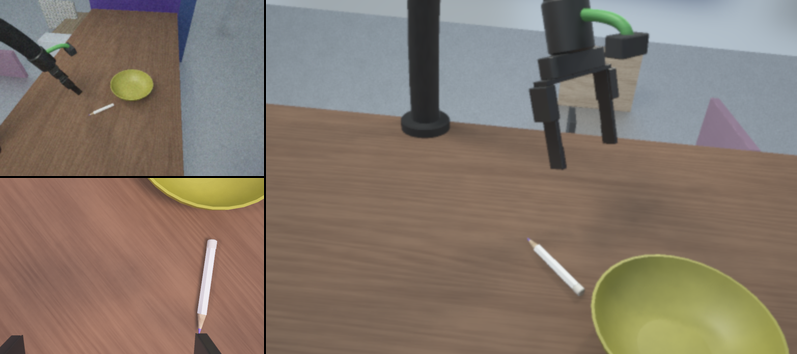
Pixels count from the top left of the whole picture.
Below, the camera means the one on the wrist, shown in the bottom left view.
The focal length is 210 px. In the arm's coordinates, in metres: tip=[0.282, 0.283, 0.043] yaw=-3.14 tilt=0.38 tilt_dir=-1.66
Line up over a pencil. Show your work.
Pencil: pixel (206, 282)
Spot straight below the gripper: (113, 326)
Offset right in the picture ≈ 0.106 m
Offset up in the picture ≈ 0.049 m
Picture right, in the arm's axes = (cos(yaw), sin(yaw)) = (cos(-3.14), sin(-3.14)) = (-1.000, -0.002)
Picture up, in the arm's axes = (-sin(yaw), cos(yaw)) = (0.002, -1.000)
Move = offset right × picture right + offset up × picture up = 0.106 × (-1.000, -0.002) + 0.049 × (0.002, -1.000) = (-0.106, -0.049) m
Goal = tip + move = (0.282, 0.283) + (-0.106, -0.049) = (0.176, 0.234) m
Distance to move = √((-0.106)² + (-0.049)²) = 0.117 m
Lined up before the move (within 0.02 m)? 0.117 ≥ 0.02, so no
